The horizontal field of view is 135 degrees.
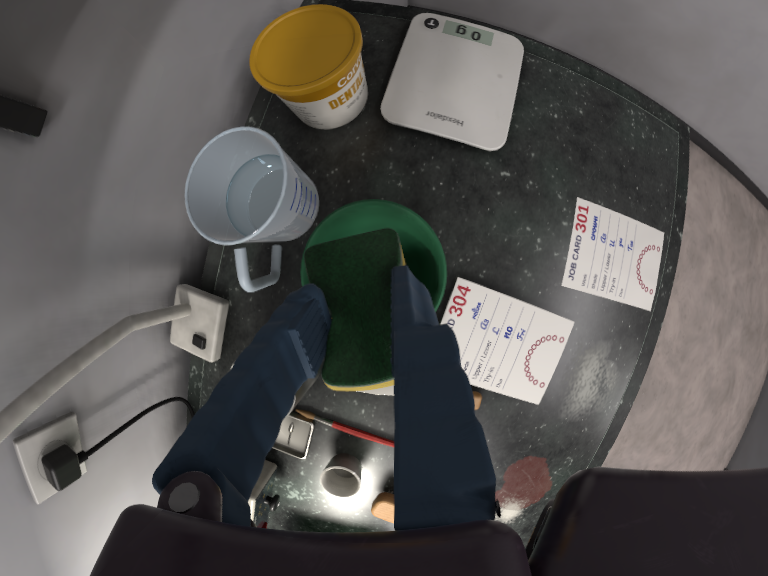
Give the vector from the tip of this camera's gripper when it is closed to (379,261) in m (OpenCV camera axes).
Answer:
(-0.010, -0.020, 0.006)

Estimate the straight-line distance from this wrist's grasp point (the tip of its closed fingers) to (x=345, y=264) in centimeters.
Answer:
3.8

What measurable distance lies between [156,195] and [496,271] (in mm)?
378

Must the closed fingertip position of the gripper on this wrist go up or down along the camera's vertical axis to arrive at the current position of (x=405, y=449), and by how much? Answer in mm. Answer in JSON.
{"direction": "down", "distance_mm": 33}

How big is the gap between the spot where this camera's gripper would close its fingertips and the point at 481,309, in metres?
0.168

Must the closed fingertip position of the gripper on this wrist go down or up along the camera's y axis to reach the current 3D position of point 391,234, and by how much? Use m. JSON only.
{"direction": "up", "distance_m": 0.039}

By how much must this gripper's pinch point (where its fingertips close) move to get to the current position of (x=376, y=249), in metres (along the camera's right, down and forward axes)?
(-0.012, -0.028, 0.011)

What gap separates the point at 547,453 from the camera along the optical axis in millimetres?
348

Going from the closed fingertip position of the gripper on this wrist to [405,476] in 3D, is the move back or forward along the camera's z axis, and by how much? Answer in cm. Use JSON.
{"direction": "back", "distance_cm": 13.2}

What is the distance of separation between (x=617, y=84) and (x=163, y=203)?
0.593 metres

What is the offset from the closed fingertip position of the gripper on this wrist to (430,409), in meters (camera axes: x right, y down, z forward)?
(0.005, 0.027, -0.114)

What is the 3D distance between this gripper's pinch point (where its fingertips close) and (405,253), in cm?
14.7

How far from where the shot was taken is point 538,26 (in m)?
0.820

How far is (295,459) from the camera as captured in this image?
1.234 ft

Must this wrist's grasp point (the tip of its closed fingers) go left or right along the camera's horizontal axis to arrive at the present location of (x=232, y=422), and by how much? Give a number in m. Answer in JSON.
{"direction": "left", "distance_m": 0.059}

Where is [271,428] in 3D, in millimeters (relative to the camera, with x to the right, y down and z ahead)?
(-46, 58, 120)

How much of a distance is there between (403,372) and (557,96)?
0.393 meters

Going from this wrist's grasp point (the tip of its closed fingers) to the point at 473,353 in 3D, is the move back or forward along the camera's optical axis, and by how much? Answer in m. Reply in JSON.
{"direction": "forward", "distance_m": 0.142}

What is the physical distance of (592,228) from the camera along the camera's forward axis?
320mm

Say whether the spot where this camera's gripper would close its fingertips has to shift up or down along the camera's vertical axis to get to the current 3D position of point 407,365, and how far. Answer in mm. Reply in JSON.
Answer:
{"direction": "down", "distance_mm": 20}
